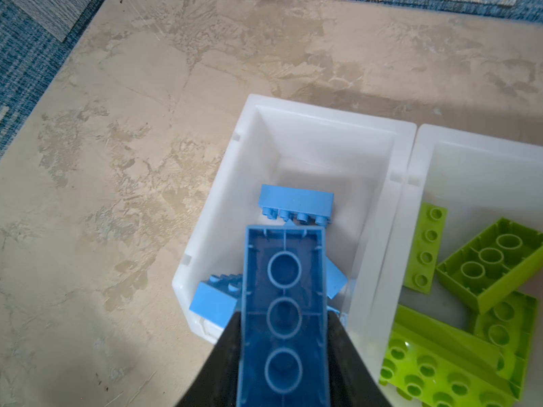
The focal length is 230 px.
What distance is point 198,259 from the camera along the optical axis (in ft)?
0.52

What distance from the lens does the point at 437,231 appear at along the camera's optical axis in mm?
164

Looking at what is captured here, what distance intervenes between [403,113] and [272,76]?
0.501ft

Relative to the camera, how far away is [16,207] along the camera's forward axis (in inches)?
13.32

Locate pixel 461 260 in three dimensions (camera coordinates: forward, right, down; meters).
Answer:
(0.164, 0.142, 0.040)

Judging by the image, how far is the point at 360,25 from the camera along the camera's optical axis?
0.26 metres

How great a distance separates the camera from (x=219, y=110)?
0.28 metres

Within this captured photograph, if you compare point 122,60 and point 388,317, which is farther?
point 122,60

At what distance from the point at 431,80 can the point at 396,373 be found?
243 mm

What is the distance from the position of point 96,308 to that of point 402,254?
30.8 cm

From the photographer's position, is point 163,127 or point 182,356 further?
point 163,127

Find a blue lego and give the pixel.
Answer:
(283,282)

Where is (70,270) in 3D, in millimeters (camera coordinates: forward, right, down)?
(284, -237, 74)

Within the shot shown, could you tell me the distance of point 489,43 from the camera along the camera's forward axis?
21.3 cm

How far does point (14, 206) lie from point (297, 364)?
455 mm

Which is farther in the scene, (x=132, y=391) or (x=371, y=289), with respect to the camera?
(x=132, y=391)

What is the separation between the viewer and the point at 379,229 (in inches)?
5.04

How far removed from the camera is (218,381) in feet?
0.21
